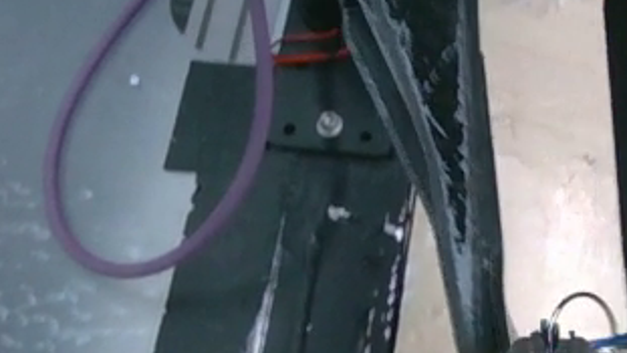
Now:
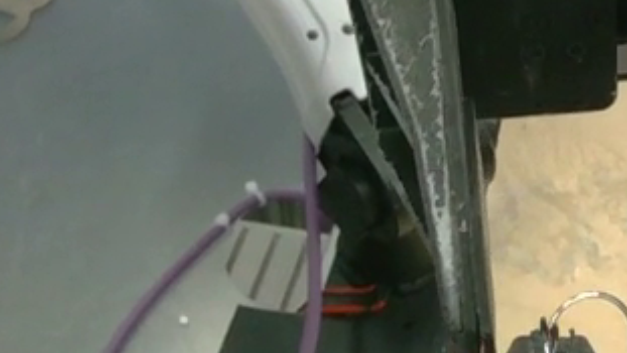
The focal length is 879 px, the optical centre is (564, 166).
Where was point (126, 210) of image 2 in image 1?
out of view
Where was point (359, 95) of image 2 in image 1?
out of view
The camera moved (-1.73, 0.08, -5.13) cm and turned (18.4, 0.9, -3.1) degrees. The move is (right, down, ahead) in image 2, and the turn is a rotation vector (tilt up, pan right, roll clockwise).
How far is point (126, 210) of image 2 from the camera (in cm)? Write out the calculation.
Match in image 1: out of view, so can't triangulate
Depth by eye ≈ 55.4 cm
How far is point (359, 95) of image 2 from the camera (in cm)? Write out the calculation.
Match in image 1: out of view, so can't triangulate
Depth by eye ≈ 44.8 cm
